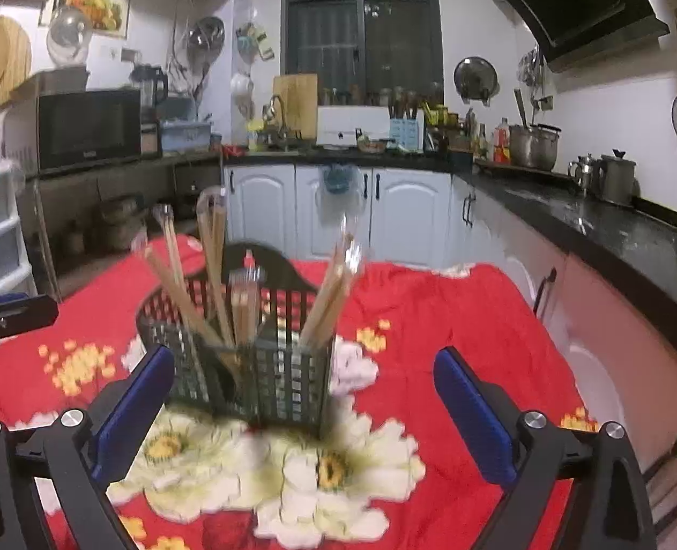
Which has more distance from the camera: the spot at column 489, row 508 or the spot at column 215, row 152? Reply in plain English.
The spot at column 215, row 152, by depth.
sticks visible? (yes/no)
Yes.
